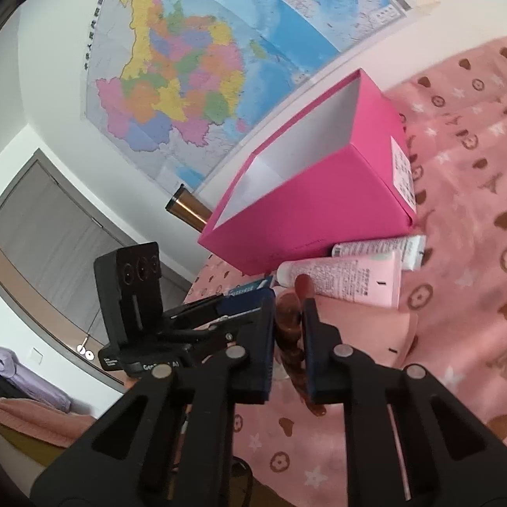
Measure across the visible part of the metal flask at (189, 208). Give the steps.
Real span ≈ 7.2 cm
Edges: (181, 221), (197, 199)
Span in the image = sqrt((197 - 181)^2 + (221 - 199)^2) = 27 px
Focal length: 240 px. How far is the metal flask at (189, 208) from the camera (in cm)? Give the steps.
Depth = focal length * real span / span in the image = 240 * 7.2 / 27 = 64.0 cm
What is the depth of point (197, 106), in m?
0.45
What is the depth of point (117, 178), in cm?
87.0
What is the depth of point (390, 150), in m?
0.20
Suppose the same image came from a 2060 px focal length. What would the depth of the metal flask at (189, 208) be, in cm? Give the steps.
Depth = focal length * real span / span in the image = 2060 * 7.2 / 27 = 549.3 cm
